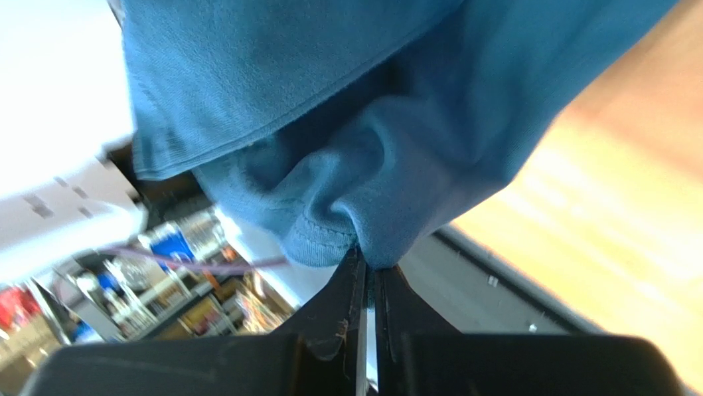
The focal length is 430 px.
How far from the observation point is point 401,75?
172 millimetres

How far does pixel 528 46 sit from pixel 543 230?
4.63 inches

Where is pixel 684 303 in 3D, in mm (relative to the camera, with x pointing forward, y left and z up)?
(193, -159, -50)

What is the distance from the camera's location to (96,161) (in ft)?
1.221

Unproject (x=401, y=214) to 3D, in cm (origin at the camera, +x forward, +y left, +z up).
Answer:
(13.0, -1.5, -0.5)

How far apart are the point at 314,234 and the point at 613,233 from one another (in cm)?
15.2

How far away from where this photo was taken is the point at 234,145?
0.464 feet

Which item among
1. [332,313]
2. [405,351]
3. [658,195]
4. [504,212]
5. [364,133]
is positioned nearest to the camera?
[405,351]

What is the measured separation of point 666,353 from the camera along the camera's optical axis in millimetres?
219

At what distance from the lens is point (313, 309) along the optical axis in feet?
0.298

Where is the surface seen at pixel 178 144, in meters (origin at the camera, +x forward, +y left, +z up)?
(0.151, 0.059, 0.018)

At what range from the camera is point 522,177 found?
0.736 ft

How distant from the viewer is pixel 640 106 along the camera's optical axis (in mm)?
158

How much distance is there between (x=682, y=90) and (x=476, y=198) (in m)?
0.081

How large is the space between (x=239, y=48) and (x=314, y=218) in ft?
0.183

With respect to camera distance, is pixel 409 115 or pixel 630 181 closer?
pixel 409 115

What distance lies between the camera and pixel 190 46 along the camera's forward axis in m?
0.132

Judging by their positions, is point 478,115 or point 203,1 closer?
point 203,1

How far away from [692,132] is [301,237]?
0.146 m

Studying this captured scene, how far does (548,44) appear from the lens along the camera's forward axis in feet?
0.504

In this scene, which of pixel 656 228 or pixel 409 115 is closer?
pixel 409 115

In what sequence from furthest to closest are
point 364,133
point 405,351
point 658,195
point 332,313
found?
1. point 658,195
2. point 364,133
3. point 332,313
4. point 405,351

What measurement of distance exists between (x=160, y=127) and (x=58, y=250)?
0.250m
